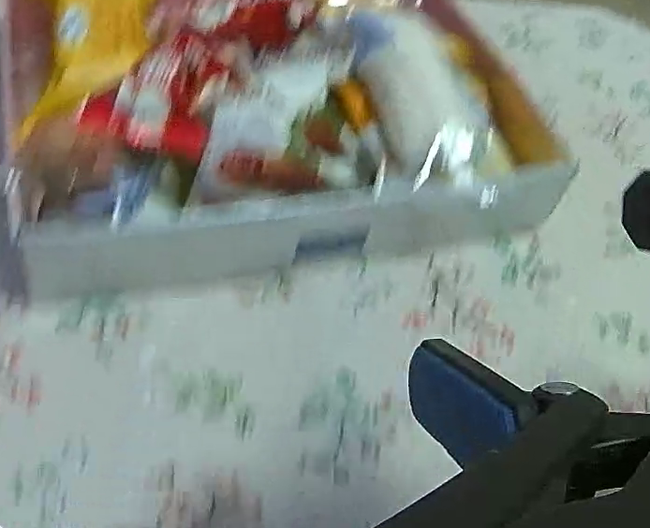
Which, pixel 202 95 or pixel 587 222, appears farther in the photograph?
pixel 587 222

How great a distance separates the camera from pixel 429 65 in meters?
0.305

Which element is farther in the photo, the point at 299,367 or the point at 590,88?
the point at 590,88

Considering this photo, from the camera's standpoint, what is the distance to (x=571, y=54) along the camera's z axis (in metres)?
0.484

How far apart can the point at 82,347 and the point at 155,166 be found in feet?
0.253

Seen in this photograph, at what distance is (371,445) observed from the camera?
263mm

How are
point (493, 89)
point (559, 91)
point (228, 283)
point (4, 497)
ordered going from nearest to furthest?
point (4, 497), point (228, 283), point (493, 89), point (559, 91)

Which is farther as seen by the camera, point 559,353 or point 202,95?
point 559,353

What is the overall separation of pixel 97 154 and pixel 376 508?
6.58 inches

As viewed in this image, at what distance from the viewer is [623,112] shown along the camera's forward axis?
45.4cm

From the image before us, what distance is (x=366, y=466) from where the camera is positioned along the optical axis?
0.258 meters

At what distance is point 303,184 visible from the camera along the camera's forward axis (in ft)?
0.882

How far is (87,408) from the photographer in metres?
0.247

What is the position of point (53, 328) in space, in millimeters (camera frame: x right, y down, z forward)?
(-107, 27, 263)

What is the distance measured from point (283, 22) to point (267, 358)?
0.504 ft

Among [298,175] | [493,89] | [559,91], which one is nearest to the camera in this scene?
[298,175]

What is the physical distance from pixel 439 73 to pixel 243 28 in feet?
0.312

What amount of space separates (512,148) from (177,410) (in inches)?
8.44

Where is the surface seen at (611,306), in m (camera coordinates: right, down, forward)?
(0.147, 0.025, 0.337)

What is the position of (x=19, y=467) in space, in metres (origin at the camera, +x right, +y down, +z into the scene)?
(-0.105, 0.076, 0.226)

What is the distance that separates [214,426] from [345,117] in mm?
148

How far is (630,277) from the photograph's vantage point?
354mm

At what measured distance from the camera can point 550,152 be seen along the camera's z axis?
0.330 m
